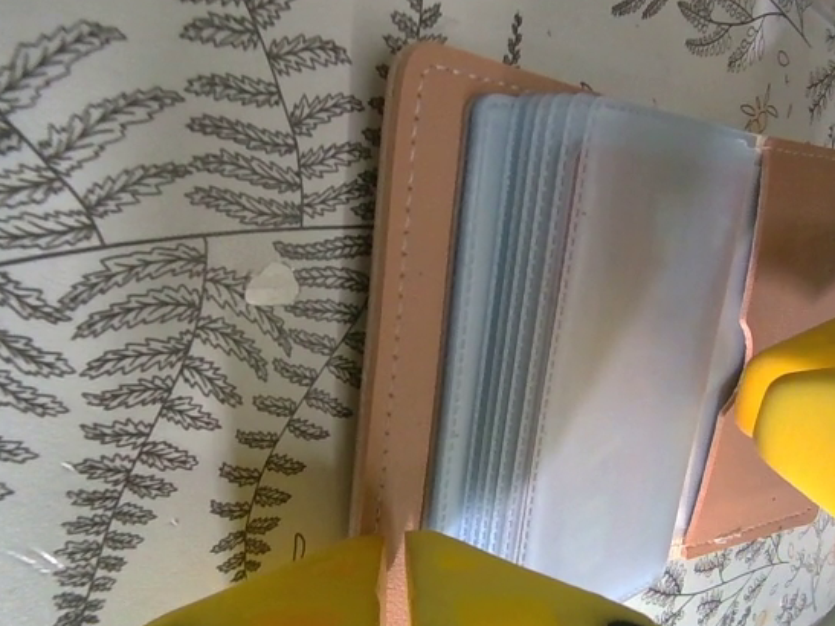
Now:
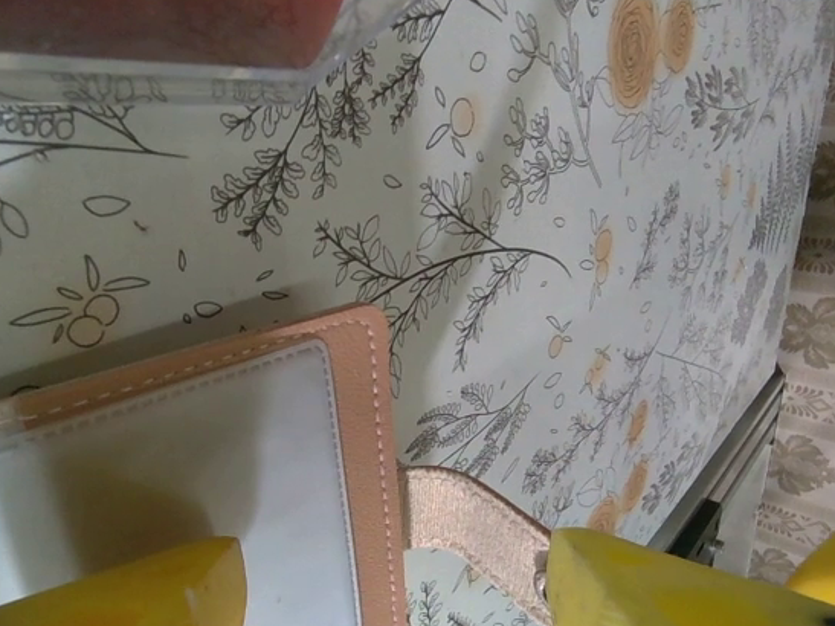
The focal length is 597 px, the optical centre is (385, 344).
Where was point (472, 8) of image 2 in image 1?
out of view
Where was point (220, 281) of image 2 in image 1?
[794, 134]
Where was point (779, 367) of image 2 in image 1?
out of view
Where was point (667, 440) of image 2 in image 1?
out of view
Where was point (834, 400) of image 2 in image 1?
out of view
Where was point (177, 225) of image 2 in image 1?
[795, 87]
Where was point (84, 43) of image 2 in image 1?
out of view
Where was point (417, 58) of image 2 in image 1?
out of view
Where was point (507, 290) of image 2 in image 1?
out of view
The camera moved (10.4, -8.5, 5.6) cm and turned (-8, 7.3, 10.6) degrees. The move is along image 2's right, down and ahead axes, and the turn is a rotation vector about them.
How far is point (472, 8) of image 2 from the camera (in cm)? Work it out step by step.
Same point in image 1: out of view, so can't triangulate
Estimated depth ≈ 13.6 cm
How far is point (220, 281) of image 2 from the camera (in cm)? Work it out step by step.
Same point in image 1: (794, 134)
Lens distortion: small
With the camera's turn undone = (794, 134) rotated by (8, -7.3, -10.6) degrees = (662, -12)
Disparity in x = 662 − 220 = 442 px
Pixels from centre = 662 − 385 = 277 px
Depth = (focal length × move right − pixels from centre × move ahead) / disparity = (597 × 10.4 − 277 × 5.6) / 442 = (6208.8 − 1551.2) / 442 = 4657.6 / 442 = 10.5 cm
